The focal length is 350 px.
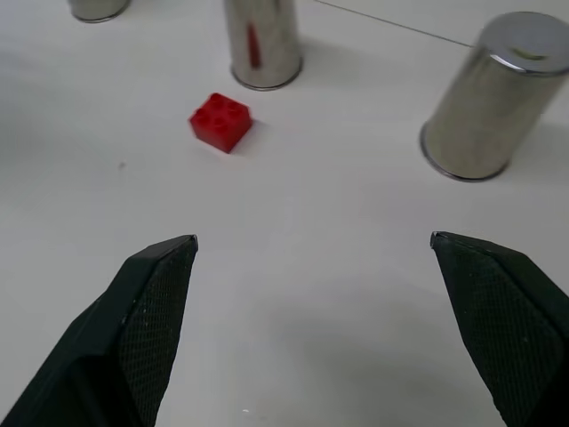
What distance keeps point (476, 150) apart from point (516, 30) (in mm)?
68

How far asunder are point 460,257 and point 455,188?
16.7 cm

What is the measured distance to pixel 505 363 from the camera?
70 millimetres

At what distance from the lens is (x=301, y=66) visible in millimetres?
287

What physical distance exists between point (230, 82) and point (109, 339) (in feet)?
0.847

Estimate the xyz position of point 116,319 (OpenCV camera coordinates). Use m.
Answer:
(-0.029, 0.019, 0.061)

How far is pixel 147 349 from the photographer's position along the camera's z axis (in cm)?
6.7

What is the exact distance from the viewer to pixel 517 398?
0.066 metres

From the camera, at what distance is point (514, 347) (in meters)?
0.067

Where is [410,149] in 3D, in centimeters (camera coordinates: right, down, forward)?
(9.3, -4.5, 25.0)

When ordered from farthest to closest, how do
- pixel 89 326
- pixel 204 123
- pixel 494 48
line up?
pixel 204 123 > pixel 494 48 > pixel 89 326

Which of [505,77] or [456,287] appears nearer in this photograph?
[456,287]

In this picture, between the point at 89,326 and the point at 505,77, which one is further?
the point at 505,77

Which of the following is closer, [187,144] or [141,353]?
[141,353]

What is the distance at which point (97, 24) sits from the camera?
32.5 centimetres

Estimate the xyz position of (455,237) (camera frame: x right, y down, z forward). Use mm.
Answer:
(49, 7, 96)

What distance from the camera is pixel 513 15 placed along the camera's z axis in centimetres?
18.5

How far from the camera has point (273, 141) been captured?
25.6 cm

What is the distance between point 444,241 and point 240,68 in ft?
0.741

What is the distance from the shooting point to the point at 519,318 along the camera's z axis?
6.6 centimetres

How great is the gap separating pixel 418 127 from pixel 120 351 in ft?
0.832

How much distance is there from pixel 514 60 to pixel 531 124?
1.88 inches

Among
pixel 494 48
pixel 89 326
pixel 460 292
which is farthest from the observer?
pixel 494 48
